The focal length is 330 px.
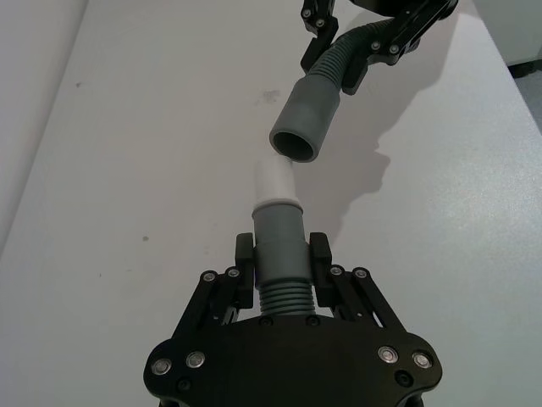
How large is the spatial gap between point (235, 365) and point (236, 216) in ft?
0.470

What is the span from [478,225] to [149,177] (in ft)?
0.762

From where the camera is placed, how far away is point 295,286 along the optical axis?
134mm

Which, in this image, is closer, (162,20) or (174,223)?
(174,223)

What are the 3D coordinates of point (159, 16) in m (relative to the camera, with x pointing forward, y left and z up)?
(0.414, 0.139, 0.236)

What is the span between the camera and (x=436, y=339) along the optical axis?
6.67 inches

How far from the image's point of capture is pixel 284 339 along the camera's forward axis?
0.098 meters

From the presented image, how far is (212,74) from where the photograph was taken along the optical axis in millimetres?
328

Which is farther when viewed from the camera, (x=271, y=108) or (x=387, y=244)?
(x=271, y=108)

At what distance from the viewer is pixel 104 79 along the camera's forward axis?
352mm

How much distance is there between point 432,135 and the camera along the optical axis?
0.801 ft

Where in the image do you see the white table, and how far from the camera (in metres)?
(127, 169), 0.272 metres

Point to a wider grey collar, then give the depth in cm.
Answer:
(306, 118), 14.3 cm

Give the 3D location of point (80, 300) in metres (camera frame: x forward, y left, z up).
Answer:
(0.210, 0.120, -0.061)

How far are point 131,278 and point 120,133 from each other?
0.482 ft

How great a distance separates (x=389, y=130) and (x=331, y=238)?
0.103 metres

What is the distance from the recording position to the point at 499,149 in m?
0.229

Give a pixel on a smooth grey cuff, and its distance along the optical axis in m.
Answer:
(278, 229), 0.146 m

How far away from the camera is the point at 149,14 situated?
42.1 cm

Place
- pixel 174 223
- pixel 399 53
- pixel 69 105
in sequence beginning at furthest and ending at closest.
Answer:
pixel 69 105 > pixel 174 223 > pixel 399 53
